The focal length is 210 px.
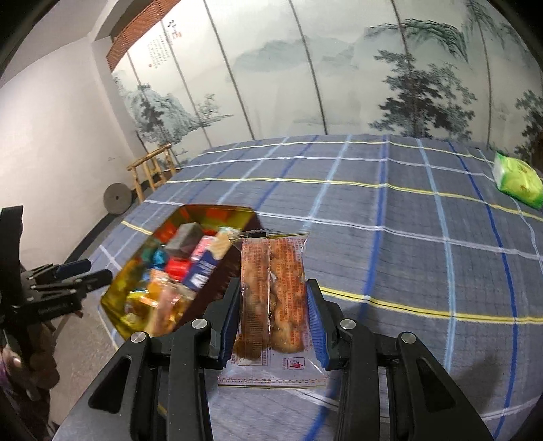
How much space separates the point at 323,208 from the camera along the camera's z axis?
1.062 ft

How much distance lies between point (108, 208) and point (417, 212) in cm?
333.2

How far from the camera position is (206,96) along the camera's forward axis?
1.229 metres

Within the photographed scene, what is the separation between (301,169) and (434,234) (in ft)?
1.004

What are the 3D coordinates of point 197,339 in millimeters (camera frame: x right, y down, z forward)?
(-28, 41, 67)

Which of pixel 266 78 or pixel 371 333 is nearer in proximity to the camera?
pixel 371 333

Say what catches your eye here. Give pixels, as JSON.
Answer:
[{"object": "green packet", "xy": [518, 178]}]

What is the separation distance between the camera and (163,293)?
0.728 ft

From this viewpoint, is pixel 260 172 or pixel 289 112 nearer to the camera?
pixel 260 172

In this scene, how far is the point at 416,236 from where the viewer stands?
22.9 centimetres

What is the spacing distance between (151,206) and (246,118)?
961 millimetres

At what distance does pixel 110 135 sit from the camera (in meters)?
2.150

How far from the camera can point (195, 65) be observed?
1.054 m

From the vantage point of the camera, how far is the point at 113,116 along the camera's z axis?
2077mm

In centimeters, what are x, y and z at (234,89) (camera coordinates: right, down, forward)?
(-23.9, -89.3, 109.4)

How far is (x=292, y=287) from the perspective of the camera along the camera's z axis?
0.114m

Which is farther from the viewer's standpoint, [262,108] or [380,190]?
[262,108]

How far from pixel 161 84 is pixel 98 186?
1.968m
